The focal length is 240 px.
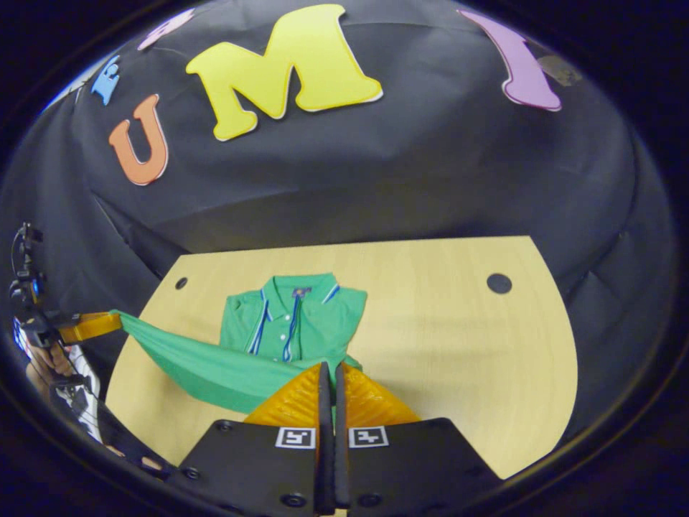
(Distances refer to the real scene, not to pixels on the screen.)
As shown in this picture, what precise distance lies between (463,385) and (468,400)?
0.100ft

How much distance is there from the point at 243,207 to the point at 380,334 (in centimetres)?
43.1

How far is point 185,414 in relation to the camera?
0.859 ft

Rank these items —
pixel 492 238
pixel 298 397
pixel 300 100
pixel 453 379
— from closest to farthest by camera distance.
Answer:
1. pixel 298 397
2. pixel 453 379
3. pixel 300 100
4. pixel 492 238

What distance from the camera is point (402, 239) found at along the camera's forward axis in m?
0.53

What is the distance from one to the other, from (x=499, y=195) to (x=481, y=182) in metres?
0.06

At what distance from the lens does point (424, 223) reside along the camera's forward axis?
18.94 inches

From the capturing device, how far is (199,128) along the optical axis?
0.34 metres

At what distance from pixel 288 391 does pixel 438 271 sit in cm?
41.1

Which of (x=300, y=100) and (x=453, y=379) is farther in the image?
(x=300, y=100)

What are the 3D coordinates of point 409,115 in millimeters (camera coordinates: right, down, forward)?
(111, -262, 297)

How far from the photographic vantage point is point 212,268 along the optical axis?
2.006 feet

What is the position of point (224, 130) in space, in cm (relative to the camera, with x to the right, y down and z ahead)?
(-23.4, -29.7, 34.9)

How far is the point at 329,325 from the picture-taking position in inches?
15.22

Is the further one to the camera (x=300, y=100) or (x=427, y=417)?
(x=300, y=100)

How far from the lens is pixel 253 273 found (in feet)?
1.81

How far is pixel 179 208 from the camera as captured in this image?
509 millimetres

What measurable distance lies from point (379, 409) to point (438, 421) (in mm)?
30

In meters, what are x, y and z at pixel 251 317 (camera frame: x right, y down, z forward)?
(-0.192, 0.138, 0.437)

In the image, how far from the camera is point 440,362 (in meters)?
0.30

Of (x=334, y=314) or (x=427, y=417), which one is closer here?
(x=427, y=417)

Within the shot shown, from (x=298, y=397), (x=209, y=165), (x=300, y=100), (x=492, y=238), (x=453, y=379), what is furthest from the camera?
(x=492, y=238)

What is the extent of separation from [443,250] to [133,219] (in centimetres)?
98.6
